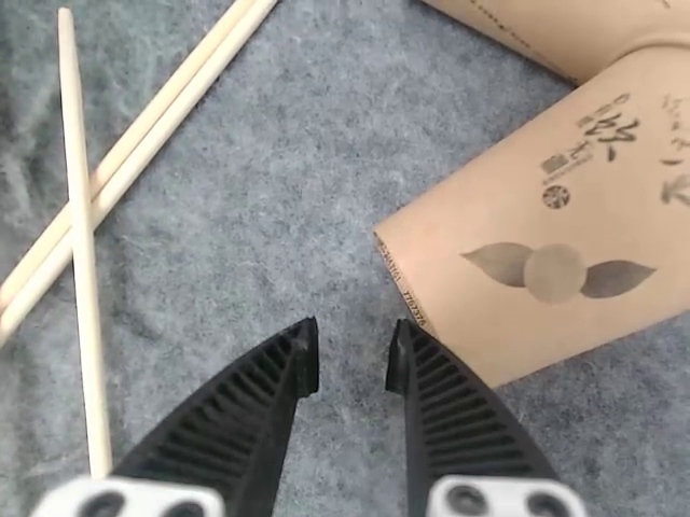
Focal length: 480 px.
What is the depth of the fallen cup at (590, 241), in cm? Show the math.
Physical size ≈ 5.6 cm
Edges: (516, 132), (648, 324)
Apparent size = √((648 − 516)² + (324 − 132)²) = 233 px
Distance = focal length × physical size / apparent size = 480 × 5.6 / 233 = 11.5 cm
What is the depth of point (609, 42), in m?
0.133
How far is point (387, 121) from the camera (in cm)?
17.3
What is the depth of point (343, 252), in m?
0.164
